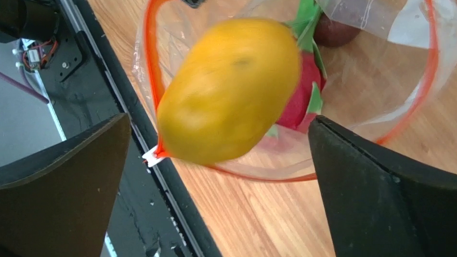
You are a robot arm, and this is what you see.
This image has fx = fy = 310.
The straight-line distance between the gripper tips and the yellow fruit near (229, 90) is 2 cm.
